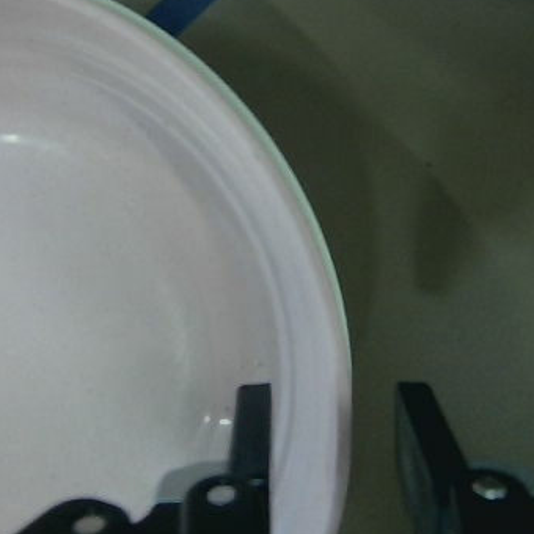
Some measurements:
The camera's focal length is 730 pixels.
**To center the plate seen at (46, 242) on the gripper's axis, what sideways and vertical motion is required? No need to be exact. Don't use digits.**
Left by eight centimetres, up by three centimetres

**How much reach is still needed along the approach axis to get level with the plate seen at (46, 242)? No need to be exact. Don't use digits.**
Five centimetres

